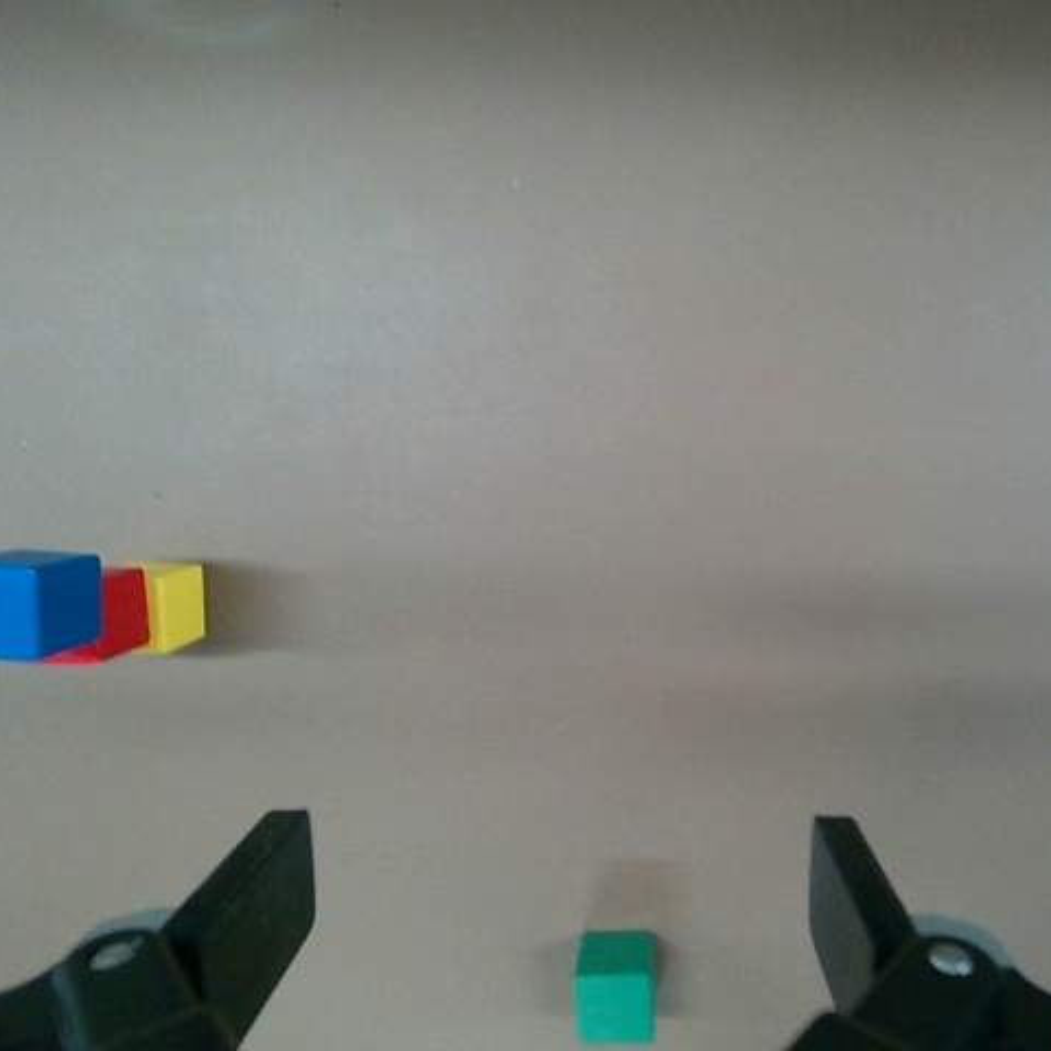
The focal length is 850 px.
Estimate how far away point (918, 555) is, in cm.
54.2
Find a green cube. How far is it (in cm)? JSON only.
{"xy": [614, 975], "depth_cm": 53.9}
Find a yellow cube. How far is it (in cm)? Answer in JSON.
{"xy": [171, 581], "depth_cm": 53.4}
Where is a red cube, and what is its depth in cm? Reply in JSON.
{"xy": [123, 585], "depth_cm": 49.7}
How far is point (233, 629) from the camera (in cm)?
57.1
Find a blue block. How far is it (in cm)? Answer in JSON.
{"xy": [16, 603], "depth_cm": 42.4}
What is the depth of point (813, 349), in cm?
53.0
